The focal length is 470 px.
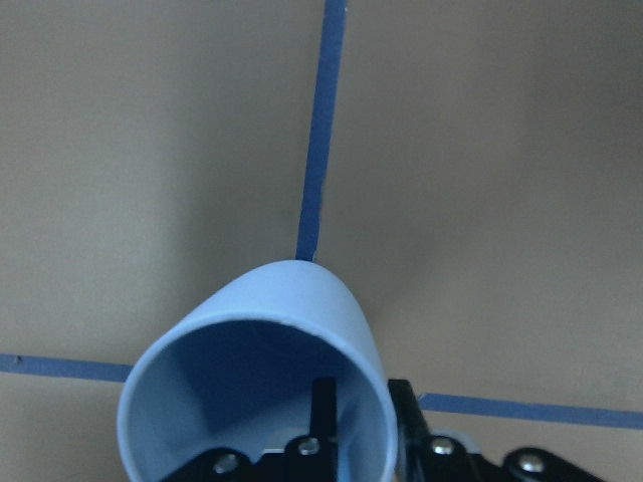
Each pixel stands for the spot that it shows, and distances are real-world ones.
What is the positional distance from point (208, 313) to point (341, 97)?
0.431ft

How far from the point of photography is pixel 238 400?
18.4 centimetres

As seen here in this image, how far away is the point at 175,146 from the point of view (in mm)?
220

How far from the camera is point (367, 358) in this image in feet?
0.414

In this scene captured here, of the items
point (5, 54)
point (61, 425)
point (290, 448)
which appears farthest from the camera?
point (61, 425)

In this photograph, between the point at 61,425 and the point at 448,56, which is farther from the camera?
the point at 61,425

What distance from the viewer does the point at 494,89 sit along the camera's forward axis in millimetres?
218

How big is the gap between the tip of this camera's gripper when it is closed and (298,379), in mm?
67

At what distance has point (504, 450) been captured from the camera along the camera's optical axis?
25.3 cm

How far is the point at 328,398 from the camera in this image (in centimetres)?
14.3

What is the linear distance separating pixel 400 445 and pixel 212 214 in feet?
0.463

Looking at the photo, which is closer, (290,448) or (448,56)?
(290,448)

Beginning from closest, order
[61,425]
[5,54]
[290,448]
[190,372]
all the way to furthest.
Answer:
1. [290,448]
2. [190,372]
3. [5,54]
4. [61,425]

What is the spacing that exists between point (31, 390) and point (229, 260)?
12.6cm

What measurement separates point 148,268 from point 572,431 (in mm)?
240

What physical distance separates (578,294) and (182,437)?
0.655 ft

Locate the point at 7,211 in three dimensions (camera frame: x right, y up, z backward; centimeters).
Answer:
(-15.3, 1.5, -22.4)

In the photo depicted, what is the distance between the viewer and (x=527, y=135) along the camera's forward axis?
222 millimetres

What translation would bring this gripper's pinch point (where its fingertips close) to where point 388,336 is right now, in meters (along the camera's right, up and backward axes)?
(0.021, 0.009, -0.079)

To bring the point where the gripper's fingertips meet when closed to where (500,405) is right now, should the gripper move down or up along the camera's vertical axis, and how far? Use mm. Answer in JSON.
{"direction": "down", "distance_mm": 29}

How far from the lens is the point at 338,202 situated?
226 millimetres

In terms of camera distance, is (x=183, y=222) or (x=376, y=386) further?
(x=183, y=222)

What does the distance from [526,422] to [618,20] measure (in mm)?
204

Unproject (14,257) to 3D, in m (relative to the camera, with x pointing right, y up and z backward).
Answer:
(-0.152, -0.007, -0.228)

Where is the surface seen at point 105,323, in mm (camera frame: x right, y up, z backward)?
(-110, -41, -235)

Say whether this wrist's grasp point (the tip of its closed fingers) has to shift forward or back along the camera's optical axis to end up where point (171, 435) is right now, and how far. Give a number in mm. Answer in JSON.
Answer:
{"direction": "back", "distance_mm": 20}

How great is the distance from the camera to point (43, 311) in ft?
0.767
